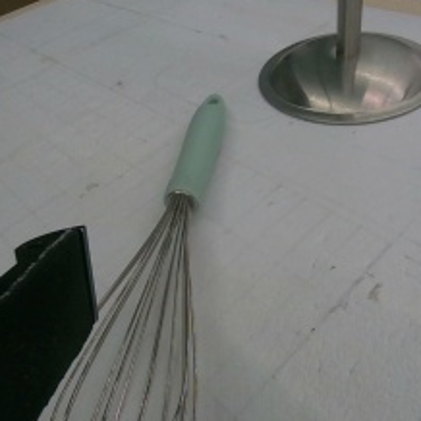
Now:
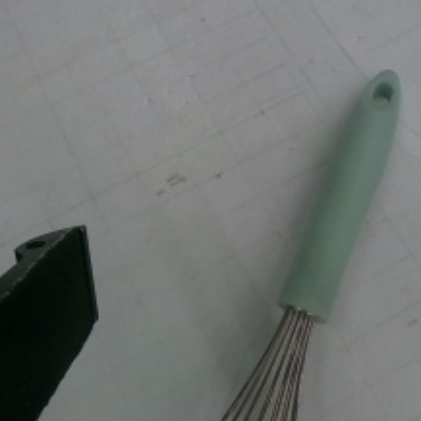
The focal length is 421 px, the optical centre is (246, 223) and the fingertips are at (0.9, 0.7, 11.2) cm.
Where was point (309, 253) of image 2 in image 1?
[179, 171]
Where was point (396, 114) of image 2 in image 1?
[224, 110]
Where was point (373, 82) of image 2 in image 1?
[206, 100]
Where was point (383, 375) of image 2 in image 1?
[258, 235]
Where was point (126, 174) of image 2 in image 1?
[56, 194]
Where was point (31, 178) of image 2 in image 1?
out of view
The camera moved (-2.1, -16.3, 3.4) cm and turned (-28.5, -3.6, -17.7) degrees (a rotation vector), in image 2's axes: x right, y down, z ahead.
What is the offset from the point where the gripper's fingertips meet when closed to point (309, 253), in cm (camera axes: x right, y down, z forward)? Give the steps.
Match in image 1: (179, 171)
Lens distortion: small
With the camera's turn undone = (179, 171) rotated by (28.5, 3.6, 17.7) degrees = (255, -92)
Disparity in y = -92 − 253 = -345 px
Pixels from centre = -92 − 223 = -315 px
Depth = (focal length × move down − pixels from centre × move ahead) ÷ disparity = (421 × (-16.3) − (-315) × 3.4) ÷ (-345) = (-6862.3 − (-1071)) ÷ (-345) = -5791.3 ÷ (-345) = 16.8 cm
Right of the camera = (x − centre x) × depth ÷ focal length = (309 − 246) × 16.8 ÷ 421 = 2.5 cm
Down from the camera = (y − centre y) × depth ÷ focal length = (253 − 223) × 16.8 ÷ 421 = 1.2 cm
From the fingertips = (right, down, depth) − fingertips = (2.5, 1.2, 16.8) − (0.9, 0.7, 11.2) = (1.6, 0.5, 5.6) cm
Would the fingertips close on that exact spot? no
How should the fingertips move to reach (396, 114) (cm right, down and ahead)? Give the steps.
Match in image 1: (224, 110)
Lens distortion: small
With the camera's turn undone = (224, 110) rotated by (28.5, 3.6, 17.7) degrees = (335, -170)
Disparity in y = -170 − 114 = -284 px
Pixels from centre = -170 − 223 = -393 px
Depth = (focal length × move down − pixels from centre × move ahead) ÷ disparity = (421 × (-16.3) − (-393) × 3.4) ÷ (-284) = (-6862.3 − (-1336.2)) ÷ (-284) = -5526.1 ÷ (-284) = 19.5 cm
Right of the camera = (x − centre x) × depth ÷ focal length = (396 − 246) × 19.5 ÷ 421 = 6.9 cm
Down from the camera = (y − centre y) × depth ÷ focal length = (114 − 223) × 19.5 ÷ 421 = -5.0 cm
From the fingertips = (right, down, depth) − fingertips = (6.9, -5.0, 19.5) − (0.9, 0.7, 11.2) = (6.0, -5.7, 8.3) cm
Would the fingertips close on that exact spot? no
